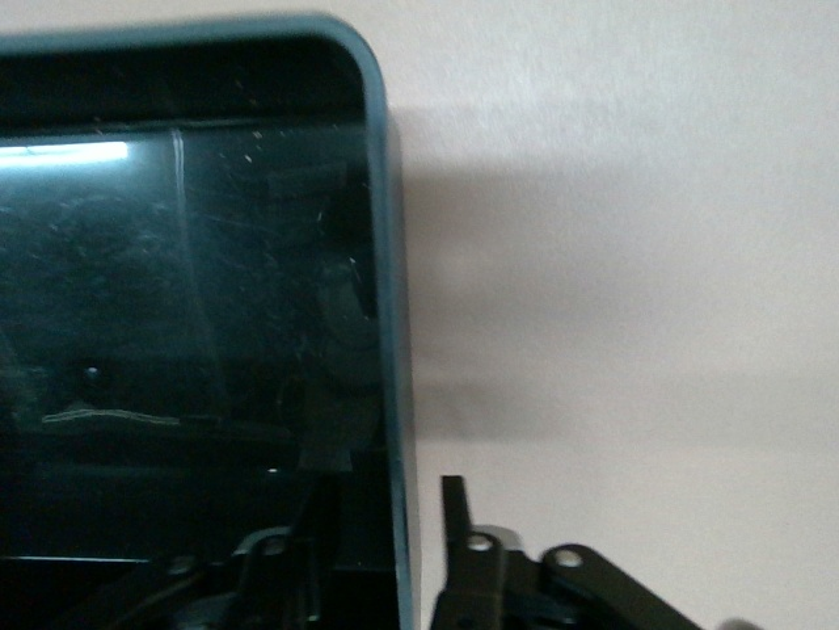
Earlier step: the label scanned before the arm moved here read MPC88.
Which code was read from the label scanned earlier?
MPC88

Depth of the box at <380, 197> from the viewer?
11.1 cm, roughly.

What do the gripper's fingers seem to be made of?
They seem to be made of black plastic or painted metal, with metal screws.

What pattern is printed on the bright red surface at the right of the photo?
It isn't red or patterned; it's plain and pale.

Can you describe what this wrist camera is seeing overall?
A dark, glossy bin-like container with a rounded corner fills the left side, resting on a plain pale surface. A bright strip of light is reflected inside it. Black gripper fingers with metal screws reach in from the bottom edge.

